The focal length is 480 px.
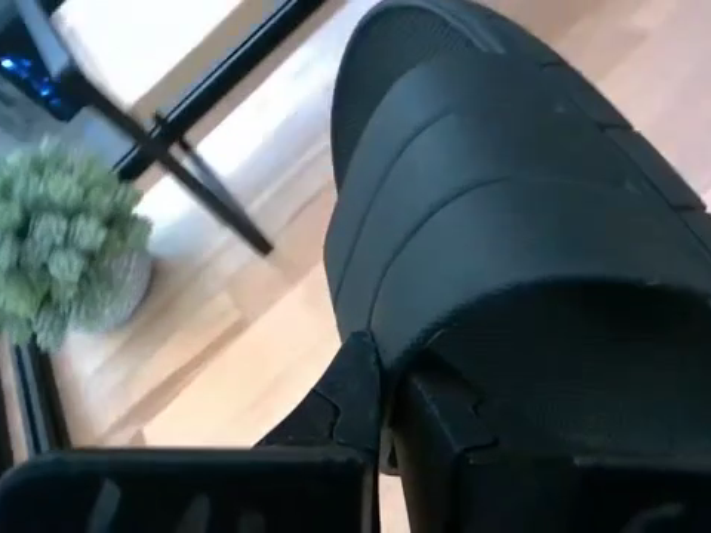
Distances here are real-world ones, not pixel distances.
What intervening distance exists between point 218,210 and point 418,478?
0.283 meters

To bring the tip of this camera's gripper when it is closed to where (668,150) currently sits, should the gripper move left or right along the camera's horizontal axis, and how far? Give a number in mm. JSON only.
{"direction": "right", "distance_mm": 165}

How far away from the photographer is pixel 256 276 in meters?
0.337

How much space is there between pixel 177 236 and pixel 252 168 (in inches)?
3.32

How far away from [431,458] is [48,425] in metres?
0.367

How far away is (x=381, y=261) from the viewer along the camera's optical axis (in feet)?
0.345

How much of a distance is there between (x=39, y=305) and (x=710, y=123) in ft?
1.352

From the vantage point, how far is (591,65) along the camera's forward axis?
313mm

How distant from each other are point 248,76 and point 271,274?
23.3 centimetres

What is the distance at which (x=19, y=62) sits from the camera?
2414 millimetres

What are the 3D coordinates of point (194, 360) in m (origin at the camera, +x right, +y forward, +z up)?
(-0.111, 0.323, -0.065)

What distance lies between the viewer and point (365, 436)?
2.41 inches

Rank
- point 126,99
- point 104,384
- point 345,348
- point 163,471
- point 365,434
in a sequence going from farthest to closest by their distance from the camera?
point 104,384
point 126,99
point 345,348
point 365,434
point 163,471

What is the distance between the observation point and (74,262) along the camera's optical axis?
29.3 centimetres

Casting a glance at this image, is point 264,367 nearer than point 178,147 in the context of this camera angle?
Yes

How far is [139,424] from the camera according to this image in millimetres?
316

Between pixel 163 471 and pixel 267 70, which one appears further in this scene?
pixel 267 70

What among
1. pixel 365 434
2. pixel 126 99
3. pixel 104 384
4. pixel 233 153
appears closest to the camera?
pixel 365 434

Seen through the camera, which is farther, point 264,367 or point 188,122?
point 188,122

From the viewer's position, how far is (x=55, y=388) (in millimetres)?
359

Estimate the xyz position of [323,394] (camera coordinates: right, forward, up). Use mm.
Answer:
(-5, 72, -19)

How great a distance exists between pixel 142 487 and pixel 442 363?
2.44 inches

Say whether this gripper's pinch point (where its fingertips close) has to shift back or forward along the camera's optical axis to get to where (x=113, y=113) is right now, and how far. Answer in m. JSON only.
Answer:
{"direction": "forward", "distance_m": 0.141}

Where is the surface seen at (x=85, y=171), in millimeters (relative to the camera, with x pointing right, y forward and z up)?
(-180, 308, 64)

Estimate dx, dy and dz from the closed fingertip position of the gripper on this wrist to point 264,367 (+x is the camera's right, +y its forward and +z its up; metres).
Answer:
(-0.061, 0.190, -0.044)

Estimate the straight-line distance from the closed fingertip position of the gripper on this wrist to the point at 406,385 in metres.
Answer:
0.032

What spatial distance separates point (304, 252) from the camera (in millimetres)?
331
